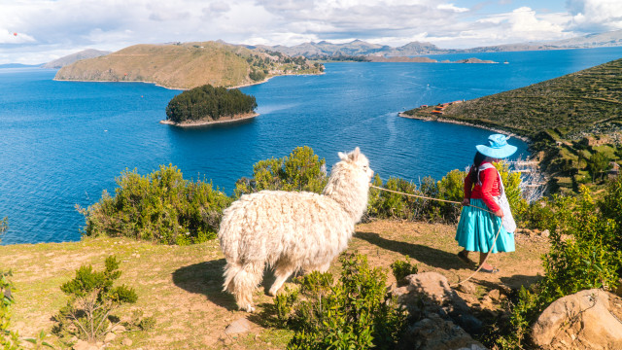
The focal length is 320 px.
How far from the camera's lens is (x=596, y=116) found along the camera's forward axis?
221 ft

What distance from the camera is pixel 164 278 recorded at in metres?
8.34

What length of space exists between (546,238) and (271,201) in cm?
905

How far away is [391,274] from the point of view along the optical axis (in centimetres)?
783

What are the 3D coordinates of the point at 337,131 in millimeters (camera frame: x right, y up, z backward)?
(6491, 10503, -78188)

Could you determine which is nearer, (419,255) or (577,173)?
(419,255)

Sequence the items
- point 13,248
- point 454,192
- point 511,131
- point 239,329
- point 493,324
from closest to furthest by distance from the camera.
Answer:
point 493,324, point 239,329, point 13,248, point 454,192, point 511,131

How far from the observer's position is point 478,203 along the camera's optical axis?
749cm

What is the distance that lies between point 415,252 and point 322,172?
27.1 ft

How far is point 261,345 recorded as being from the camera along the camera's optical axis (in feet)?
17.5

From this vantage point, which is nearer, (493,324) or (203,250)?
(493,324)

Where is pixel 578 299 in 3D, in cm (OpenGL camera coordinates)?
(306, -143, -368)

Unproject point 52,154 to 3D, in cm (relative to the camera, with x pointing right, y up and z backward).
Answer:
(-5485, 444, -6844)

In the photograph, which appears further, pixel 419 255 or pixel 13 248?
pixel 13 248

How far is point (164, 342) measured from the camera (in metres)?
5.57

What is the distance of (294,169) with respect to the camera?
15961 mm

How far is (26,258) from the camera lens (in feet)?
32.1

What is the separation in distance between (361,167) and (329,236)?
1.63 m

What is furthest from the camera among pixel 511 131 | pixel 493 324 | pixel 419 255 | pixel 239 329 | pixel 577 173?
pixel 511 131

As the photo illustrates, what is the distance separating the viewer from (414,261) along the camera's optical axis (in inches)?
343

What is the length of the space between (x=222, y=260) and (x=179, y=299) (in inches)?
97.7

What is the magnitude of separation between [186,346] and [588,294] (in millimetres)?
5799

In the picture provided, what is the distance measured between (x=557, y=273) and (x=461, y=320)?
1472 millimetres
